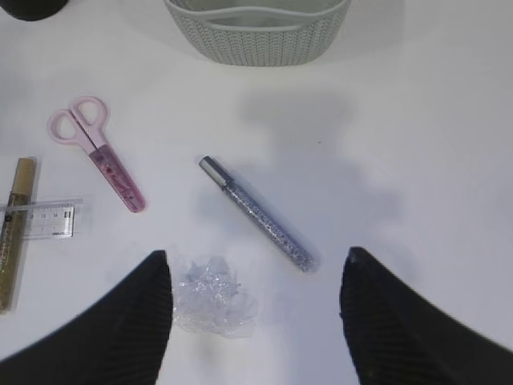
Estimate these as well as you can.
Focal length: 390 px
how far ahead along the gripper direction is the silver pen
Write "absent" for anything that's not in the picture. Approximately 18 centimeters
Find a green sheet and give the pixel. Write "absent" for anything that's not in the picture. absent
